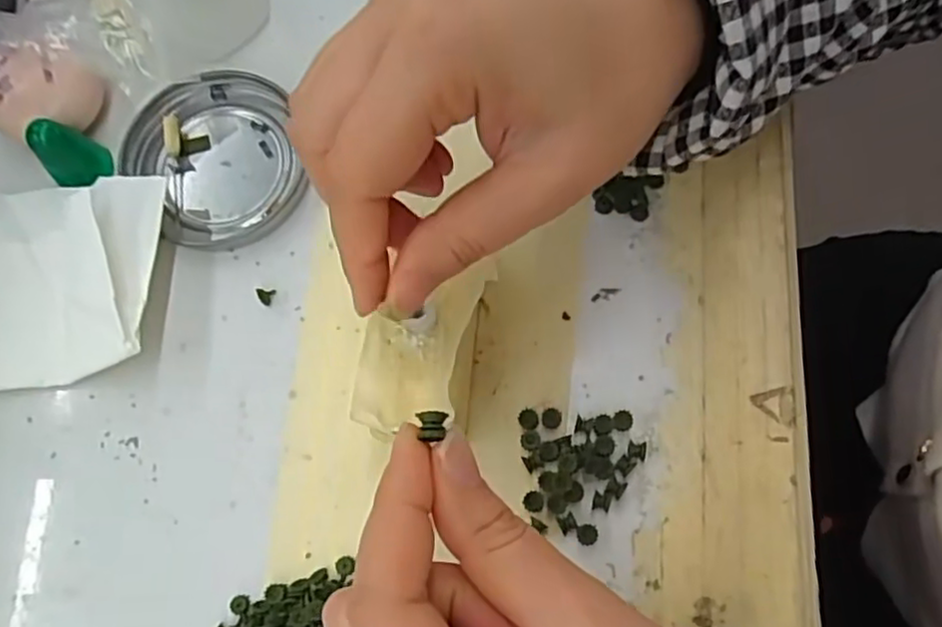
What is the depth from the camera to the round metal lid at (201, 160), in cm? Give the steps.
Edges: (118, 167), (303, 167)
Real size across the line of sight ~ 7.8 cm
Size in the image = 303 - 118 = 185 px
Focal length ~ 680 px
Distance = focal length * real size / size in the image = 680 * 7.8 / 185 = 28.7 cm
